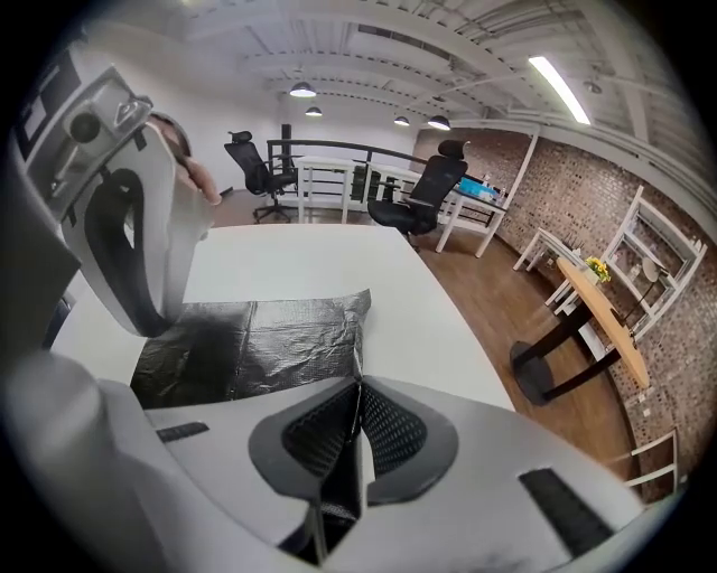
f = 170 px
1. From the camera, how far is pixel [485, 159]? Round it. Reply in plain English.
Seen from the camera, pixel [485, 159] lies at a depth of 9 feet.
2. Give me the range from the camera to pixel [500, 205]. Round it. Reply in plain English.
The picture puts pixel [500, 205] at a depth of 5 feet.
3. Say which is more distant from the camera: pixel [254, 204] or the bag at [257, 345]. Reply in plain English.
Out of pixel [254, 204] and the bag at [257, 345], the one further from the camera is pixel [254, 204].
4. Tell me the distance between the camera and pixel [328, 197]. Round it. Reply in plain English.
From where the picture was taken, pixel [328, 197] is about 8 feet away.
